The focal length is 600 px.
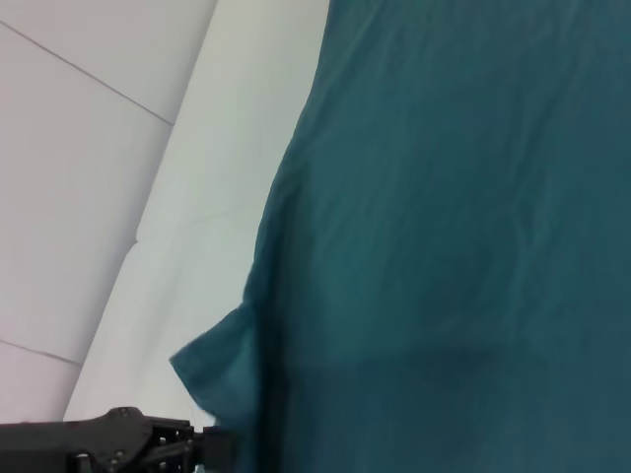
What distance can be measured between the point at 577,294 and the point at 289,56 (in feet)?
1.627

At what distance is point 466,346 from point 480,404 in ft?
0.115

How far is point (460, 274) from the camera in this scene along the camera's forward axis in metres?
0.367

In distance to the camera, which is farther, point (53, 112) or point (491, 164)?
point (53, 112)

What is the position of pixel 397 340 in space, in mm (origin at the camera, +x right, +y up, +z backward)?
(49, -65, -383)

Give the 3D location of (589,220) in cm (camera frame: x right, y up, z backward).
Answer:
(14.1, 1.0, -31.8)

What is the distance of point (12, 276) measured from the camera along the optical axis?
0.762 meters

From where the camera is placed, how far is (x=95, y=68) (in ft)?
2.823

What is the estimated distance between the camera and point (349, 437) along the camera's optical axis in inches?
14.93

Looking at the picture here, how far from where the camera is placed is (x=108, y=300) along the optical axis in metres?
0.822

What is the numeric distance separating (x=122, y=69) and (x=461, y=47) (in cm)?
59.4

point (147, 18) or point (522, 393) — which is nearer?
point (522, 393)

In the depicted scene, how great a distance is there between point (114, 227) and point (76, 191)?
7.0 centimetres

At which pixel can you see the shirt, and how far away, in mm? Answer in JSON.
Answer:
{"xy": [212, 369], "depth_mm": 492}

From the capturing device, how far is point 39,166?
2.620 ft

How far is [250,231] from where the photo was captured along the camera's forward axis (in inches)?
23.54

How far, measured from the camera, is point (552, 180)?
346 mm

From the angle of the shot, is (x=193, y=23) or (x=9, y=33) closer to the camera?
(x=9, y=33)
